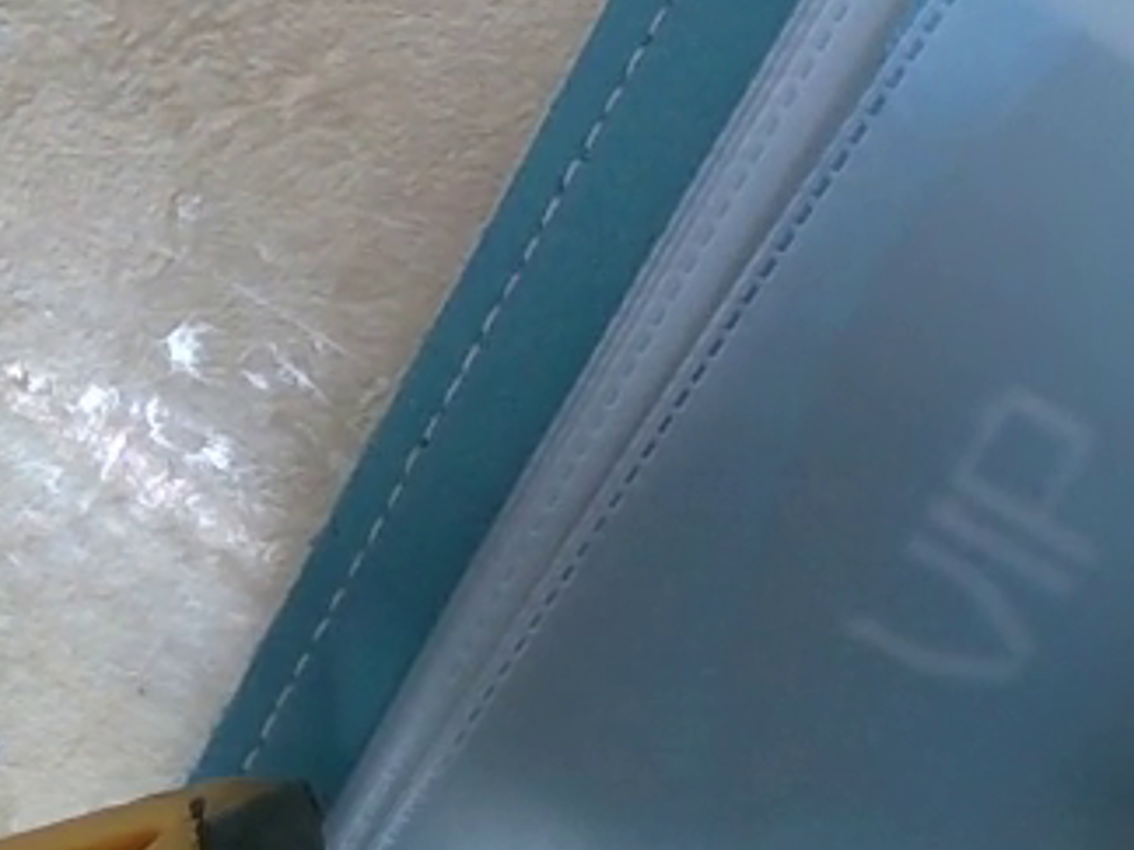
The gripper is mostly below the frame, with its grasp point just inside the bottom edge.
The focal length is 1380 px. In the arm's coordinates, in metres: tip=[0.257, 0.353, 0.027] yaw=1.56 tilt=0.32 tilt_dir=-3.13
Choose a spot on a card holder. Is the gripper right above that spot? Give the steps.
Card holder: pixel (530, 253)
Where the gripper would land: (776, 813)
Error right in the image ≈ -0.017 m
Error up in the image ≈ 0.040 m
Image right, in the arm's axes = (cos(yaw), sin(yaw)) = (cos(1.56), sin(1.56)) = (0.011, 1.000)
Image up, in the arm's axes = (-sin(yaw), cos(yaw)) = (-1.000, 0.011)
Move = error right · image right + error up · image up = -0.017 · (0.011, 1.000) + 0.040 · (-1.000, 0.011) = (-0.040, -0.017) m
Target = tip + move = (0.257, 0.353) + (-0.040, -0.017) = (0.217, 0.336) m
Length of the move = √((-0.040)² + (-0.017)²) = 0.043 m
Lined up (within 0.02 m)? 0.043 ≥ 0.02, so no
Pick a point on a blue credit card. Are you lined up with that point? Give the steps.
Blue credit card: pixel (1055, 638)
Where the gripper would land: (776, 813)
Error right in the image ≈ 0.019 m
Error up in the image ≈ 0.013 m
Image right, in the arm's axes = (cos(yaw), sin(yaw)) = (cos(1.56), sin(1.56)) = (0.011, 1.000)
Image up, in the arm's axes = (-sin(yaw), cos(yaw)) = (-1.000, 0.011)
Move = error right · image right + error up · image up = 0.019 · (0.011, 1.000) + 0.013 · (-1.000, 0.011) = (-0.013, 0.019) m
Target = tip + move = (0.257, 0.353) + (-0.013, 0.019) = (0.244, 0.372) m
Length of the move = √((-0.013)² + 0.019²) = 0.023 m
Lined up (within 0.02 m)? 0.023 ≥ 0.02, so no
